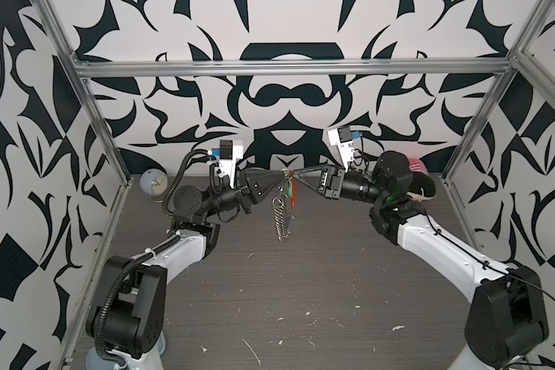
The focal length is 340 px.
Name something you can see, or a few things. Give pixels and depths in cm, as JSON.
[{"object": "aluminium frame", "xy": [88, 67], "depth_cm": 95.1}]
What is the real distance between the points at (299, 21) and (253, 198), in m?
0.502
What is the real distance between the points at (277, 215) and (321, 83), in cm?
51.0
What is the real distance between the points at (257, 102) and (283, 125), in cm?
11.6
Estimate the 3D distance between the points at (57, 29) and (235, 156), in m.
0.623
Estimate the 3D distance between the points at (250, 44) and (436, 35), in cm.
49.7
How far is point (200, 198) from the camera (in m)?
0.639
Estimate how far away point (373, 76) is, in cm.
101.0
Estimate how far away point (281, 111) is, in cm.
109.2
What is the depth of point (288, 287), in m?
0.966
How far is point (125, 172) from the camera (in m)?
1.262
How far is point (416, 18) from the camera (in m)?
0.878
